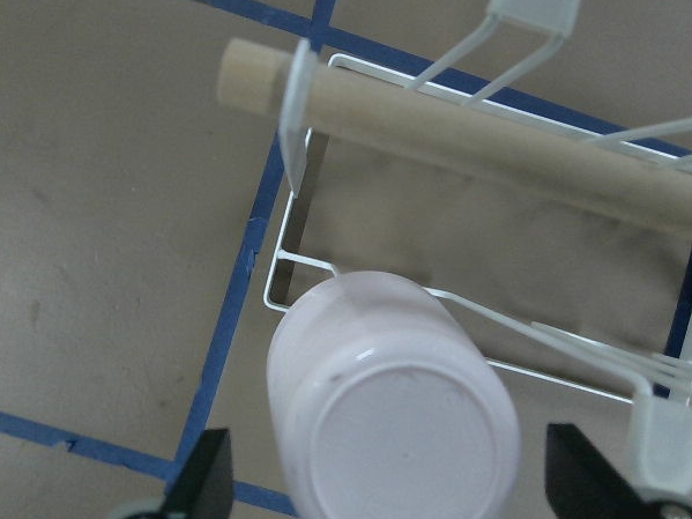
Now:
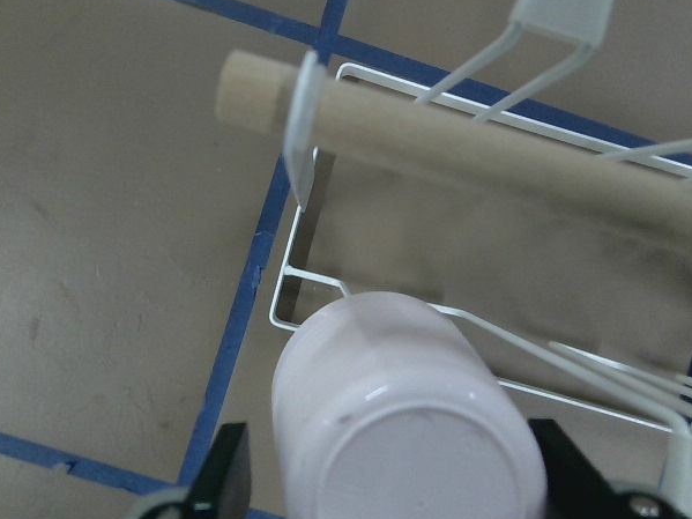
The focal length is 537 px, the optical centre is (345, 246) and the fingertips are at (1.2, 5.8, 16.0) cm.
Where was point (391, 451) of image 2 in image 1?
[379, 407]
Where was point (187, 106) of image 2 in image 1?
[182, 94]
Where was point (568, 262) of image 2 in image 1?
[551, 246]
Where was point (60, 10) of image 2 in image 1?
[57, 1]
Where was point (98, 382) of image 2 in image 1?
[98, 363]
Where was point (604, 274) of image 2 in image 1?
[585, 257]
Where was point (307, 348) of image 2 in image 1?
[300, 321]
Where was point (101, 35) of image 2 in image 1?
[98, 25]
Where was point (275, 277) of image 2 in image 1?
[269, 261]
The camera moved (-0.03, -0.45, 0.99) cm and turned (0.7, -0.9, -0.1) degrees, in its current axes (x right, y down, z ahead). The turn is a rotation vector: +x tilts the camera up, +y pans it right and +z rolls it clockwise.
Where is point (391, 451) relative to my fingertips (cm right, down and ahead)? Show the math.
Same point in image 1: (379, 407)
Lens distortion: small
Corrected for the turn = (379, 407) rotated by (-0.7, 0.9, 0.1) degrees = (387, 414)
Shift in y = 414 - 451 = -37 px
Pixels from centre = 414 - 246 = 168 px
Depth = (focal length * move down - pixels from centre * move ahead) / shift = (537 * (-0.45) - 168 * 0.99) / (-37) = (-241.65 - 166.32) / (-37) = -407.97 / (-37) = 11.0 cm
Right of the camera = (x - centre x) * depth / focal length = (391 - 345) * 11.0 / 537 = 0.9 cm
Down from the camera = (y - centre y) * depth / focal length = (451 - 246) * 11.0 / 537 = 4.2 cm
From the fingertips = (right, down, depth) - fingertips = (0.9, 4.2, 11.0) - (1.2, 5.8, 16.0) = (-0.3, -1.6, -5.0) cm
Between the fingers? no
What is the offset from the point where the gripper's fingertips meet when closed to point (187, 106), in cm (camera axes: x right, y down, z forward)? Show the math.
Same point in image 1: (182, 94)
Lens distortion: small
Corrected for the turn = (182, 94) rotated by (-0.7, 0.9, 0.1) degrees = (192, 101)
Shift in x = 192 - 187 = 5 px, too small to triangulate
Estimated depth: about 26.6 cm
Right of the camera = (x - centre x) * depth / focal length = (187 - 345) * 26.6 / 537 = -7.8 cm
Down from the camera = (y - centre y) * depth / focal length = (106 - 246) * 26.6 / 537 = -6.9 cm
From the fingertips = (right, down, depth) - fingertips = (-7.8, -6.9, 26.6) - (1.2, 5.8, 16.0) = (-9.0, -12.7, 10.6) cm
Between the fingers? no
